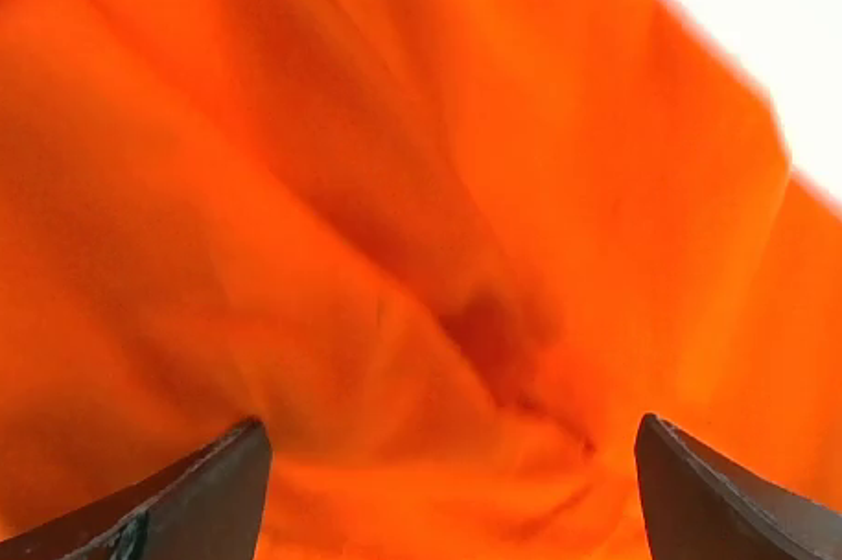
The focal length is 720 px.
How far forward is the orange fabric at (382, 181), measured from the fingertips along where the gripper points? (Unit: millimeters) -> 43
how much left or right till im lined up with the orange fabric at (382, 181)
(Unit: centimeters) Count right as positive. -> -1.4
